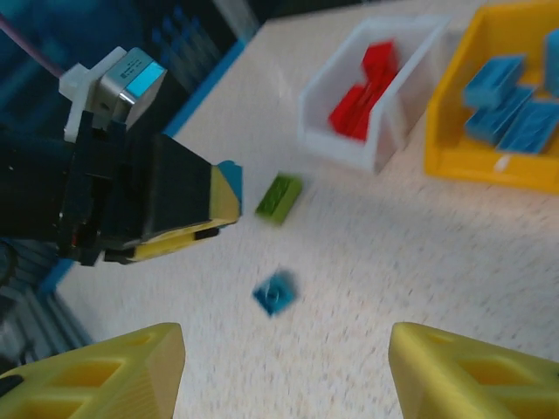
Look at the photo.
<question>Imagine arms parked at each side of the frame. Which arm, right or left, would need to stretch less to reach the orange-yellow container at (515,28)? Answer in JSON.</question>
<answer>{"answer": "right"}</answer>
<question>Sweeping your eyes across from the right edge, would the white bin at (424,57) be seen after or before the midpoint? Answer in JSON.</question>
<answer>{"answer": "before"}</answer>
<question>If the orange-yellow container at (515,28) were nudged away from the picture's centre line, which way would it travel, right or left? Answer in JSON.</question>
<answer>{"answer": "right"}</answer>
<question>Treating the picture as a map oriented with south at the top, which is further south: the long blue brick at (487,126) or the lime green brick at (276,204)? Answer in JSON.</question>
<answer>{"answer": "the long blue brick"}</answer>
